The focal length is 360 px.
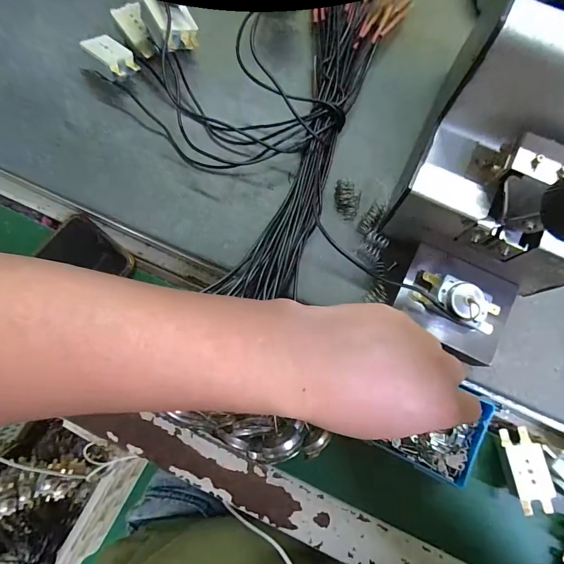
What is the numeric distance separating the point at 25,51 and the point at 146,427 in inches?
14.75

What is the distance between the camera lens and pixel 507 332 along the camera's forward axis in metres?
0.29

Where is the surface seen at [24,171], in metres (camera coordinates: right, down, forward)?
(-0.232, -0.099, 0.327)

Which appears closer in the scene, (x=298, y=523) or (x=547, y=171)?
(x=547, y=171)

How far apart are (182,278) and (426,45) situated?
31.8cm

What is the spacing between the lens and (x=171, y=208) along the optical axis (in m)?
0.31

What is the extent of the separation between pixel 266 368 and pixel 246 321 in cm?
2.2

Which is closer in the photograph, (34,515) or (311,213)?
(311,213)

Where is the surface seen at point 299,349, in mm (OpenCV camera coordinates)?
(8, 30, 164)

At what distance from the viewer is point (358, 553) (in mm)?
281

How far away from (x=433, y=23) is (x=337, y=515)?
1.453ft

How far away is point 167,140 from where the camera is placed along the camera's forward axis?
0.32 meters

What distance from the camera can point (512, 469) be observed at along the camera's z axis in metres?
0.28

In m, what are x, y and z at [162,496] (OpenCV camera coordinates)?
(-0.129, 0.232, 0.390)

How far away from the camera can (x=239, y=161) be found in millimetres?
315

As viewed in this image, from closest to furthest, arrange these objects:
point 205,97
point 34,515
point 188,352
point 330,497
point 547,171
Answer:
point 188,352, point 547,171, point 330,497, point 205,97, point 34,515

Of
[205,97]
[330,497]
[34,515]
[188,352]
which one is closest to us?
[188,352]

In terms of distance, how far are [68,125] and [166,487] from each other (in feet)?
1.25

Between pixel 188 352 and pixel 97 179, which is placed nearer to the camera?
pixel 188 352

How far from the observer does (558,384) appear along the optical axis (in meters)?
0.28

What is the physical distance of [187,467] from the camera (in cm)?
29.8

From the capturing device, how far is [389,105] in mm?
336

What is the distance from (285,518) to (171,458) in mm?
103
